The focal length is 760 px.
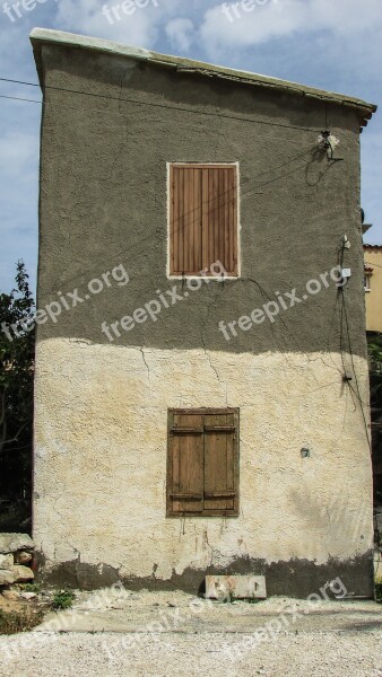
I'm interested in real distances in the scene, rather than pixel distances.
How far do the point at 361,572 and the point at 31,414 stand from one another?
210 inches

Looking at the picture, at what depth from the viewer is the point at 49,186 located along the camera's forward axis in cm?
980

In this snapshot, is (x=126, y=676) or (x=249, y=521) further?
(x=249, y=521)

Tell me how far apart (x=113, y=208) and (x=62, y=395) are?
2485mm

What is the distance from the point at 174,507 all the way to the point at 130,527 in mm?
586

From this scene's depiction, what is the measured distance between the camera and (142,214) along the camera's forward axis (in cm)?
982

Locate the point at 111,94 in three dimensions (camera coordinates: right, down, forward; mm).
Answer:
(-1044, -3207, 9984)

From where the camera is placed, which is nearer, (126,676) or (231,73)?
(126,676)

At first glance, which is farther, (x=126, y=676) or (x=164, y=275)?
(x=164, y=275)

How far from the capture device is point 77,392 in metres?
9.45

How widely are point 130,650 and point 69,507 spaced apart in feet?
7.57

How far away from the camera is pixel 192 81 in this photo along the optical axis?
10008mm

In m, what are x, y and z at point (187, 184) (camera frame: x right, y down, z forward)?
(-0.05, -2.00, 9.90)

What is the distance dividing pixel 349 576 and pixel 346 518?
71 centimetres

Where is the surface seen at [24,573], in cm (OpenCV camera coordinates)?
(-198, 280, 905)

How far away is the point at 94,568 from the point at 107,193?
469 cm

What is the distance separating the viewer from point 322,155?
1008 centimetres

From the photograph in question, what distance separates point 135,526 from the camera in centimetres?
925

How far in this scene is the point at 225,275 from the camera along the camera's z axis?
980 centimetres

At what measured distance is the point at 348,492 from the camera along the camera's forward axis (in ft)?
31.3

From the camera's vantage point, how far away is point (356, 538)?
9492 mm
